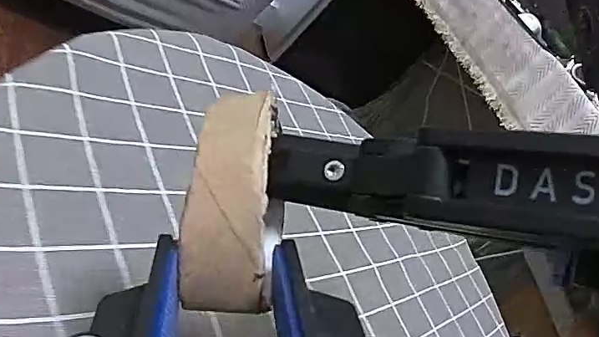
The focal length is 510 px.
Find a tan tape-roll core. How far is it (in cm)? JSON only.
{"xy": [226, 209], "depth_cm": 11.0}
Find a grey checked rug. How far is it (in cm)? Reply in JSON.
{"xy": [63, 188], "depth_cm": 23.9}
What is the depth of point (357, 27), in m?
1.663
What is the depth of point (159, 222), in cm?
26.4
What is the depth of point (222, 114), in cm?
12.9
